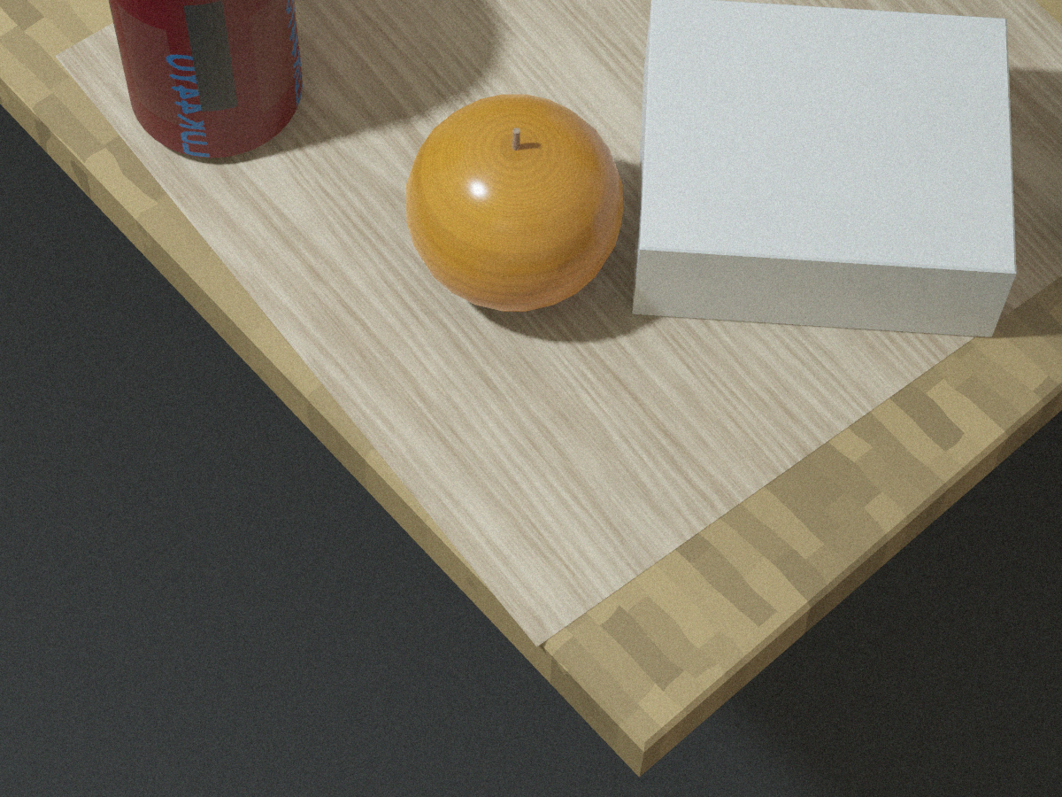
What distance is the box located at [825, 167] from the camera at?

85.9 cm

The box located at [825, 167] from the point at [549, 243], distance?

10.7 cm

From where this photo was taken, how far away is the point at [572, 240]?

83.3 cm

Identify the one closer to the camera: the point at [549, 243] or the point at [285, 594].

the point at [549, 243]

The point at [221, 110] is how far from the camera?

87.8 cm

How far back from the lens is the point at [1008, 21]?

94.9 cm

